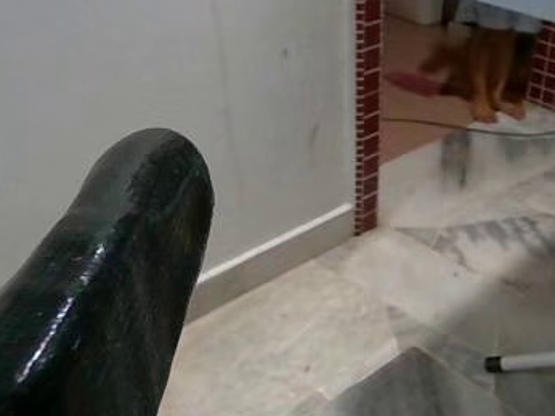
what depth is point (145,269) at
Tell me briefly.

Estimated at 0.078 m.

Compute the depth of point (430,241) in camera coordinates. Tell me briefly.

It's 1.403 m away.

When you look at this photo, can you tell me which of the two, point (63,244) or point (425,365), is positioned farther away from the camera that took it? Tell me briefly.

point (425,365)

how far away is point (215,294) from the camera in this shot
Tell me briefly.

I'd say 1.264 m.

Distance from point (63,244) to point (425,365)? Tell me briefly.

approx 1.118 m

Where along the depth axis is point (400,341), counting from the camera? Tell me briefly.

I'd estimate 1.174 m.

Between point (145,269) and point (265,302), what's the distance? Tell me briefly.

Estimated: 1.225 m.

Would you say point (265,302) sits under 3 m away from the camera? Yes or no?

yes

